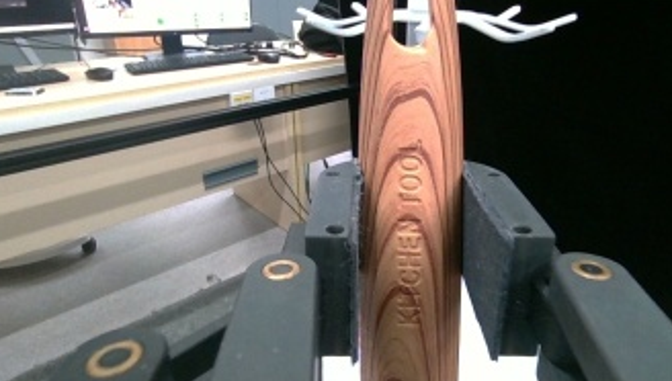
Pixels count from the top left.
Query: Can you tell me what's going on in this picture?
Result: A dark gripper holds a wood-grained kitchen tool handle upright, with a white branched rack behind it and a desk with computer equipment in the background.
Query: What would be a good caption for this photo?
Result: A robot gripper grasping a wood-grained kitchen utensil handle in an office-like room.
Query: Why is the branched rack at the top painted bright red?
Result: The branched rack is actually white, not red.
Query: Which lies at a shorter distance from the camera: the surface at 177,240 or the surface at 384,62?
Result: The surface at 384,62
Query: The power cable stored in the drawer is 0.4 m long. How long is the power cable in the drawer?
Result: 0.4 m
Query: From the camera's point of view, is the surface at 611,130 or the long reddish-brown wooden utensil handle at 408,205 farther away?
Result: The surface at 611,130
